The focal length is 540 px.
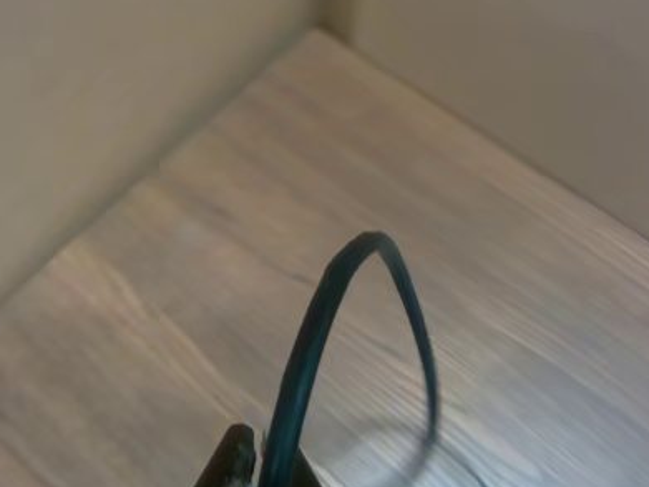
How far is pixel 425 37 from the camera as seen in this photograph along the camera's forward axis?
577mm

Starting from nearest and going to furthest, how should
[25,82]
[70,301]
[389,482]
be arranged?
[25,82] < [389,482] < [70,301]

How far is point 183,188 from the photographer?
56.3 centimetres

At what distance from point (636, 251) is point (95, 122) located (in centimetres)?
53.4

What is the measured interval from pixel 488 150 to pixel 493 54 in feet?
0.351

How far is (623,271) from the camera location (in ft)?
1.813

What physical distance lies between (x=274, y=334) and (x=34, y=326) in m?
0.233

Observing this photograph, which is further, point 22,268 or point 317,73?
point 317,73

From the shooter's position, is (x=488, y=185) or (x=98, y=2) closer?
(x=98, y=2)

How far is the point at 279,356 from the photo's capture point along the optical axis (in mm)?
494

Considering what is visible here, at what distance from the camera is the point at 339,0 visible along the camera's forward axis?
62.4 centimetres

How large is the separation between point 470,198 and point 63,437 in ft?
1.498

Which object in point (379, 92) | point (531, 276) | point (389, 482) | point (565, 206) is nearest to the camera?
point (389, 482)

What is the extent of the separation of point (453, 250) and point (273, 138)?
0.225 m

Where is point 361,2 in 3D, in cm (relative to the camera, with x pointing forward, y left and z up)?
(60.3, -3.8, 26.2)

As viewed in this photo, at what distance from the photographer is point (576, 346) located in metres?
0.518

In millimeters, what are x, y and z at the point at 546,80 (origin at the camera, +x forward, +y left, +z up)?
(517, -200, 147)

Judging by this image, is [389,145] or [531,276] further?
[389,145]

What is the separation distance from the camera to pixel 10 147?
411 millimetres

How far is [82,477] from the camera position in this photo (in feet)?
1.438

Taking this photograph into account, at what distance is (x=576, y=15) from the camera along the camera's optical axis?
458mm

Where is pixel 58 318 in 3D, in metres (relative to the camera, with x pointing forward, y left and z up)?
(0.495, 0.257, -0.072)

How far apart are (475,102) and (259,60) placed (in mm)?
248
